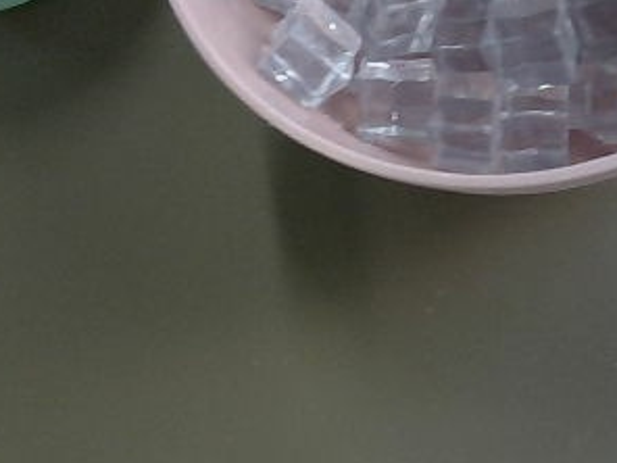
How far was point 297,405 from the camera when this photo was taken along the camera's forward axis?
336 millimetres

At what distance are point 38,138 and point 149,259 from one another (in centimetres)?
7.0

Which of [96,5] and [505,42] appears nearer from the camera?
[505,42]

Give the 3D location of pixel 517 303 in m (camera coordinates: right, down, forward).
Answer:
(0.070, 0.024, 0.317)

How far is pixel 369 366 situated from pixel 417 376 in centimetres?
1.7

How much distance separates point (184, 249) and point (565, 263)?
0.456 ft

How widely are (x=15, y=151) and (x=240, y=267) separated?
10.7 centimetres

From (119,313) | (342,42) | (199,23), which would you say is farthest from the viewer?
(119,313)

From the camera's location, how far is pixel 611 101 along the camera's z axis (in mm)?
269

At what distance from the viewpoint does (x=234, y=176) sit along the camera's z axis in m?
0.361

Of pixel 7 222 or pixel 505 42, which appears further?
pixel 7 222

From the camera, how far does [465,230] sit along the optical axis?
0.328 meters

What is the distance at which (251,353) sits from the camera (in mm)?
345

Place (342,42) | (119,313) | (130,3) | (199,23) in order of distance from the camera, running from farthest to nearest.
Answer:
(130,3), (119,313), (342,42), (199,23)

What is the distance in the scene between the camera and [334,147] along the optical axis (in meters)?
0.244

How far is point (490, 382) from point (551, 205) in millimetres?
63

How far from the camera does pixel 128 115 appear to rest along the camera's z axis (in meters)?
0.380

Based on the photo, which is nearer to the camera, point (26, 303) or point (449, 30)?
point (449, 30)

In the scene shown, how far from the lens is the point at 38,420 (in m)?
0.369

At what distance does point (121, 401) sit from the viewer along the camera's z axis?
35.9cm

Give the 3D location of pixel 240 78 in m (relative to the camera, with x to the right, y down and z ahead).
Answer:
(-0.017, -0.040, 0.257)

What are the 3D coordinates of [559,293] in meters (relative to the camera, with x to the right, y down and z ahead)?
(0.083, 0.021, 0.313)

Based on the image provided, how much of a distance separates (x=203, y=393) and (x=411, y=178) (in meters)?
0.148
